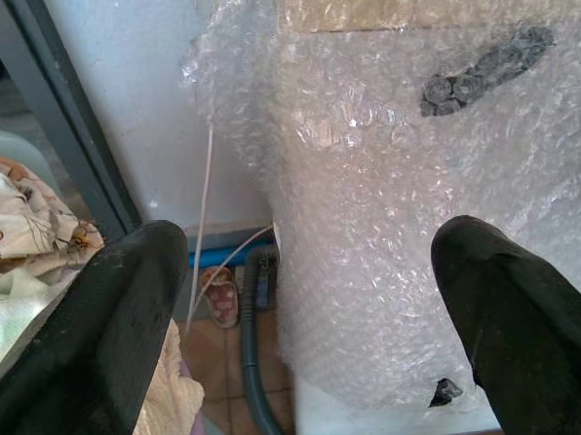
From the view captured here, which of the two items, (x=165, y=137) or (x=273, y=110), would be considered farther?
(x=165, y=137)

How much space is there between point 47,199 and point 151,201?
59.9cm

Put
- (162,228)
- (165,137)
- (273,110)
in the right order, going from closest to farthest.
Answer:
(162,228), (273,110), (165,137)

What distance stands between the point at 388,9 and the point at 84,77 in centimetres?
71.6

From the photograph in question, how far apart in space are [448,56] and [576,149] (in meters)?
0.075

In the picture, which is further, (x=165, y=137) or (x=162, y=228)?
(x=165, y=137)

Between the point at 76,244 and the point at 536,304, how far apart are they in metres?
0.339

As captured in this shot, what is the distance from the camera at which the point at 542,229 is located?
0.648ft

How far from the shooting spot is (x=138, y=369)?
2.83 inches

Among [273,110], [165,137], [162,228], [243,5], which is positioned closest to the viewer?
[162,228]

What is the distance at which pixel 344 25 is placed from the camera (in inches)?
5.59

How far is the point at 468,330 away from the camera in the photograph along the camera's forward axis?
8.5 centimetres

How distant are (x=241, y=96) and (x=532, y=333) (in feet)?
0.499

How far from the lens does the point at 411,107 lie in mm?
160

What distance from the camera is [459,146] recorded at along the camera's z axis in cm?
16.9

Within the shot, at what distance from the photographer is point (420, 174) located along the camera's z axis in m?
0.178

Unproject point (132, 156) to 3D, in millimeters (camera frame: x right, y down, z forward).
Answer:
(-336, -130, 835)

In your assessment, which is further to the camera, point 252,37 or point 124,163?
point 124,163

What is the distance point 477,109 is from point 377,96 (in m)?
0.042

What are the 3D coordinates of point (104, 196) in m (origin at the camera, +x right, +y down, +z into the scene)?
(-0.398, -0.046, 0.843)

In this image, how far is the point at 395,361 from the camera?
0.276m

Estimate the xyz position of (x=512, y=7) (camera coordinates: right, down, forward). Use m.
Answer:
(0.079, -0.075, 0.142)

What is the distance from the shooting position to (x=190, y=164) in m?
0.863
